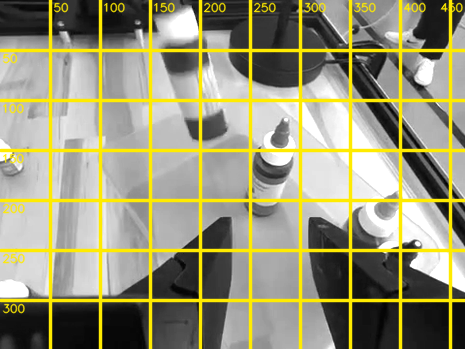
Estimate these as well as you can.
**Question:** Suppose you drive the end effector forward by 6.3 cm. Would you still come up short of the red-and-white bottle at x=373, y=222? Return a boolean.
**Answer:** true

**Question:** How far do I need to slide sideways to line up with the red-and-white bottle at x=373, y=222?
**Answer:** right: 8.3 cm

